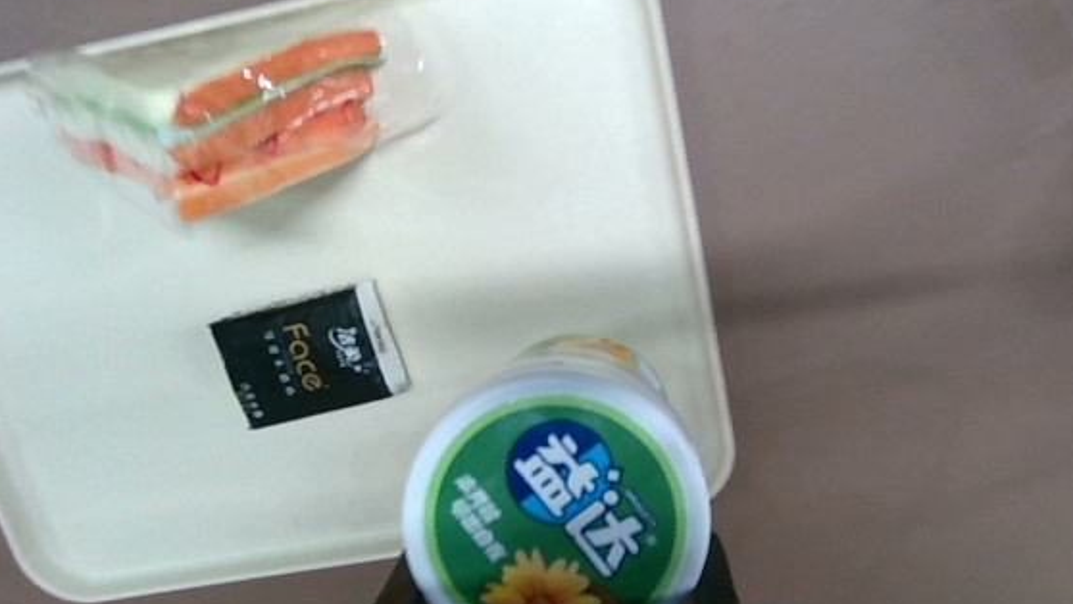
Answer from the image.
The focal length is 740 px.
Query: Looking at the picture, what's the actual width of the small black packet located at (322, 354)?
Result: Close to 5.2 centimeters.
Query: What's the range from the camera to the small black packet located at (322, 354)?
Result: I'd estimate 33.1 centimeters.
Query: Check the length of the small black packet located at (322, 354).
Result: 7.4 centimeters end to end.
